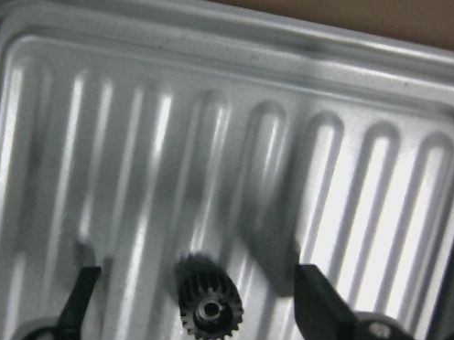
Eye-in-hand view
**Question:** What's the left-right separation from the fingertips to the tray at x=383, y=186?
**Answer:** 6.6 cm to the right

**Question:** Looking through the gripper camera, what's the vertical distance between the gripper's aim line and the tray at x=383, y=186?
**Answer:** 3.8 cm up

